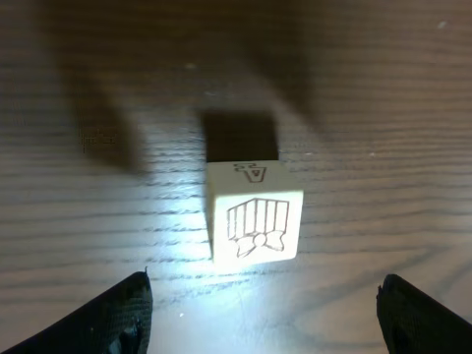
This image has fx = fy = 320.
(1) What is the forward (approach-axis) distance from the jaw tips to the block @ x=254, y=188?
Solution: 2.2 centimeters
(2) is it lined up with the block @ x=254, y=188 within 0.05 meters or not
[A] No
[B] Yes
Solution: [B] Yes
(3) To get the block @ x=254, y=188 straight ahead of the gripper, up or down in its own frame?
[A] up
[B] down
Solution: [A] up
